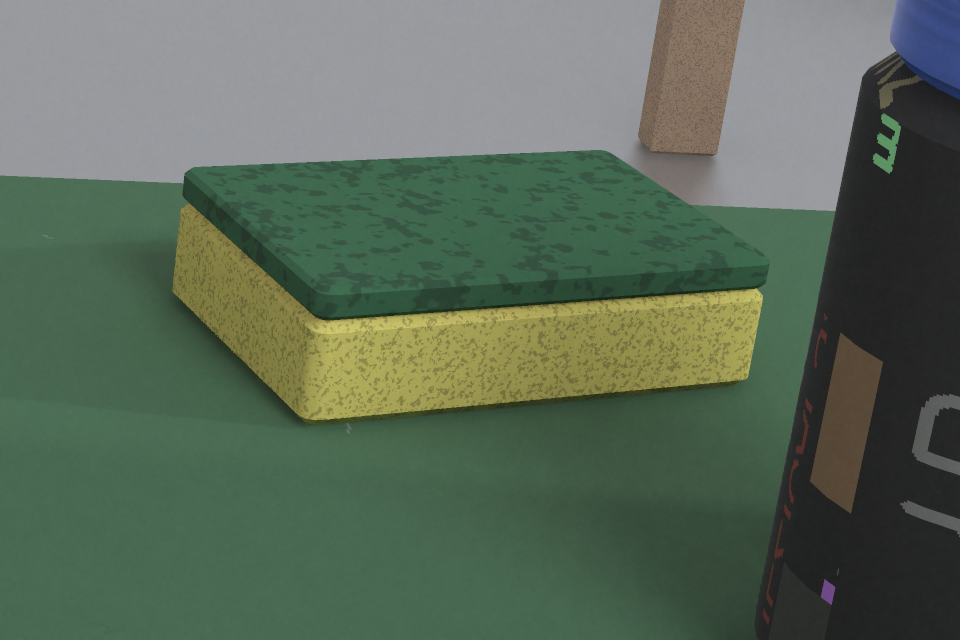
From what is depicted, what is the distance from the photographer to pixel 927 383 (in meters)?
0.36

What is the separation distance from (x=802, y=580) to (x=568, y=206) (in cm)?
13.8

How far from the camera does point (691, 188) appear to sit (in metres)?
3.12

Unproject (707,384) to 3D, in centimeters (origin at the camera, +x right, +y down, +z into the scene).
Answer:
(4.2, 1.2, 49.6)

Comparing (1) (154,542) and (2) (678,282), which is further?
(2) (678,282)

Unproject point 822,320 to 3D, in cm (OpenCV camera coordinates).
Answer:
(4.8, 0.0, 37.7)

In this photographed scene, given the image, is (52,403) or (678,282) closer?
(52,403)

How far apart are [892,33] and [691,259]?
4.90 inches

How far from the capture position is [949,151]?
348 millimetres

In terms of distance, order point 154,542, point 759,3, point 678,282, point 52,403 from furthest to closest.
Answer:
1. point 759,3
2. point 678,282
3. point 52,403
4. point 154,542

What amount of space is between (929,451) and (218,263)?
16.4 cm

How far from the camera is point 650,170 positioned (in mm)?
3159

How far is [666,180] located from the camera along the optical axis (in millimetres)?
3133

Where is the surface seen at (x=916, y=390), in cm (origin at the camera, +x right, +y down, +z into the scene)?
(5.8, 0.9, 35.9)

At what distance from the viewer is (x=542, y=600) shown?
1.350ft

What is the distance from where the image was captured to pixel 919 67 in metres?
0.35

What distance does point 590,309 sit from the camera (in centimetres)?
47.6

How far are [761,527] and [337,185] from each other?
0.348 feet

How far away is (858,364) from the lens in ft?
1.20

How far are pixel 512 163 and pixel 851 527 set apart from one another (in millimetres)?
168

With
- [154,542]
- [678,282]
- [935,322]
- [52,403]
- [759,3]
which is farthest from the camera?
[759,3]

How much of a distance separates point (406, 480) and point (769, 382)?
92 mm
